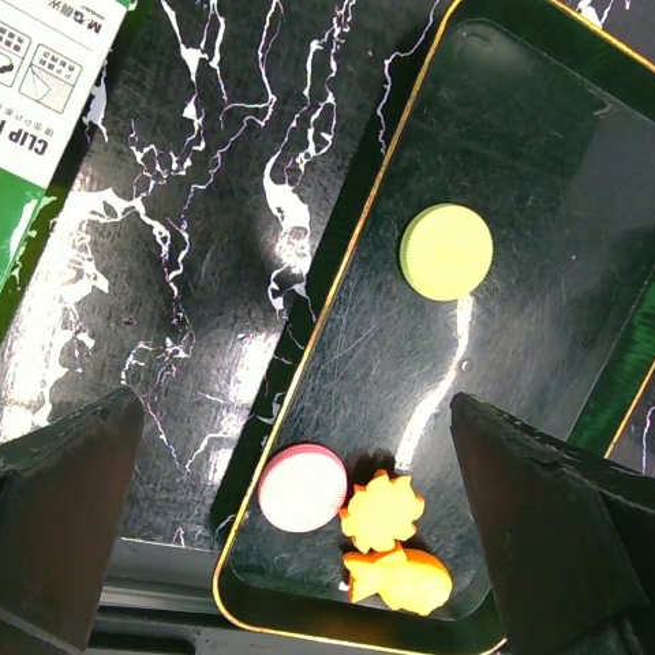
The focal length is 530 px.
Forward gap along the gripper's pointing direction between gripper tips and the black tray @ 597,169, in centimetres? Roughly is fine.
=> Still 15 centimetres.
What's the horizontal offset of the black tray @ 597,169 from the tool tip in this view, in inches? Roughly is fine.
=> About 6 inches right.
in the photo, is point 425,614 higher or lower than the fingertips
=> Point 425,614 is lower in the photo.
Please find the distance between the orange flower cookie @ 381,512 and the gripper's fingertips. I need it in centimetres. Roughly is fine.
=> It's 14 centimetres.
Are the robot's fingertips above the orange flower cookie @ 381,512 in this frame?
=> Yes.
